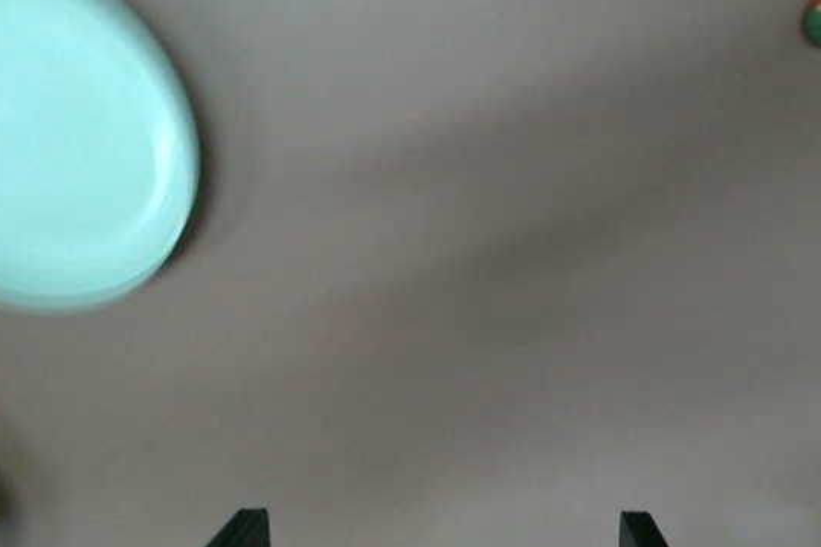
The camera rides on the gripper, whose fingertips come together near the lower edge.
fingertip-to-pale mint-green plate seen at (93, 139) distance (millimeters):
325
